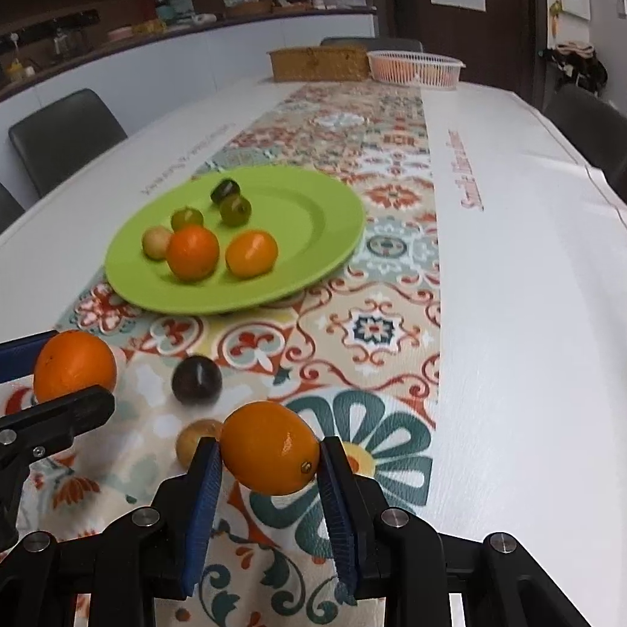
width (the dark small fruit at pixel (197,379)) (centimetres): 2.8
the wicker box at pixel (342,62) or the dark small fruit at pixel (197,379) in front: dark small fruit
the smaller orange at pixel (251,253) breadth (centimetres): 3.7
